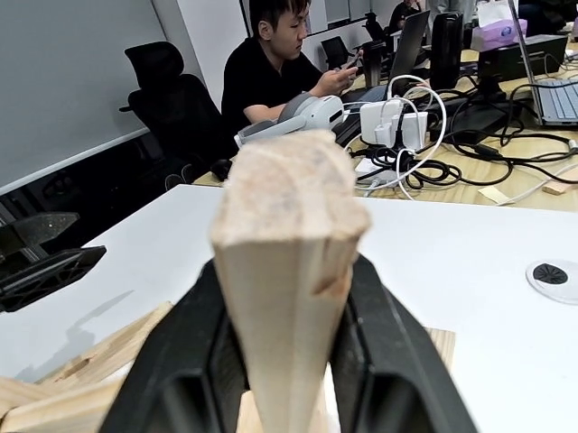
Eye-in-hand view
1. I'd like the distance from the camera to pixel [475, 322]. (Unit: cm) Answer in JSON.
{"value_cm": 23.6}
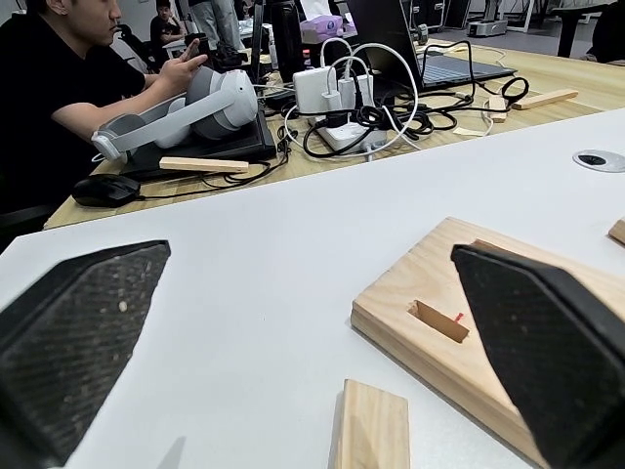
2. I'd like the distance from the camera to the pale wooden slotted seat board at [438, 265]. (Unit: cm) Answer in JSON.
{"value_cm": 21.8}
